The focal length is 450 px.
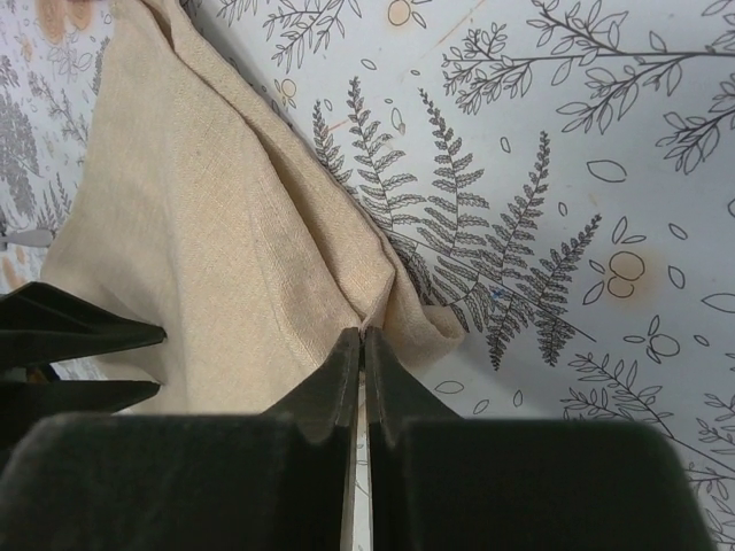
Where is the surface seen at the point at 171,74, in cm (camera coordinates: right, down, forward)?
(-8.6, -9.0, 19.5)

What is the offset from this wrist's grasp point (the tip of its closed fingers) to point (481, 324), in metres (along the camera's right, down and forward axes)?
(0.041, -0.004, 0.006)

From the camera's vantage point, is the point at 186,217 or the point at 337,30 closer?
the point at 337,30

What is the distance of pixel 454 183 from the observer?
0.489 ft

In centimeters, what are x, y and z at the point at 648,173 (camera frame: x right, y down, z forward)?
(7.3, -2.8, 11.6)

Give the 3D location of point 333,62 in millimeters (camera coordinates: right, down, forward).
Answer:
(-13, -80, 165)

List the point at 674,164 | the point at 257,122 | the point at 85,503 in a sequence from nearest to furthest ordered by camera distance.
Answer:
the point at 85,503 → the point at 674,164 → the point at 257,122

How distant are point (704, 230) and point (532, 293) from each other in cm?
4.7

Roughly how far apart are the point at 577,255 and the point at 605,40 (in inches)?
2.24

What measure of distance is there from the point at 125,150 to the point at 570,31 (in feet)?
0.78

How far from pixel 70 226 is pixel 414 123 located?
277 mm

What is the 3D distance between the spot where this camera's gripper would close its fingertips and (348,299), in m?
0.03

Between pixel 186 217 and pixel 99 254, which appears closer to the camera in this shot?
pixel 186 217

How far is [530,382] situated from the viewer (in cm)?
15.0

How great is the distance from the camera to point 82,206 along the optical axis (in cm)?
30.2

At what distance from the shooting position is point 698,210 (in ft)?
0.37

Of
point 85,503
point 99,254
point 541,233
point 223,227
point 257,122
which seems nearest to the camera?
point 85,503

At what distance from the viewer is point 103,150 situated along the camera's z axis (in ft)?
0.88

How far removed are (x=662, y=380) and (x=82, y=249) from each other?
0.35 meters

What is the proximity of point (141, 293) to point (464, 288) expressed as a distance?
0.726 feet

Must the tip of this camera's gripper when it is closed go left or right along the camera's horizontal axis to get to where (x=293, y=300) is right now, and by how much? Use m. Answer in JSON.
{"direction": "left", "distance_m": 0.027}

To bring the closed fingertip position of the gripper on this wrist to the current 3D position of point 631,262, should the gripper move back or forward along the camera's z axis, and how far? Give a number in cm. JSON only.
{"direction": "back", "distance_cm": 2.6}

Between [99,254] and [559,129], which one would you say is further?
[99,254]

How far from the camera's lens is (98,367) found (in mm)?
358

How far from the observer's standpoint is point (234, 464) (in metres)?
0.03

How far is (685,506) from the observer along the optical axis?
30 millimetres

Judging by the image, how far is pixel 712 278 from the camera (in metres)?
0.11
